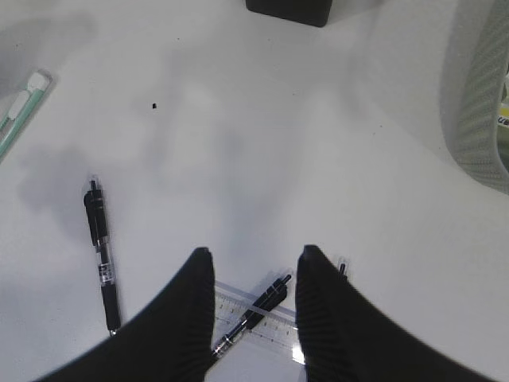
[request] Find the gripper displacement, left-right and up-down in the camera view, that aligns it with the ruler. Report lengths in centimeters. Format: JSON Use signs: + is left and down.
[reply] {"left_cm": -2.2, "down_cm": 19.2}
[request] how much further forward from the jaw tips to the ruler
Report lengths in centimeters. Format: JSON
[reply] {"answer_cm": 15.2}
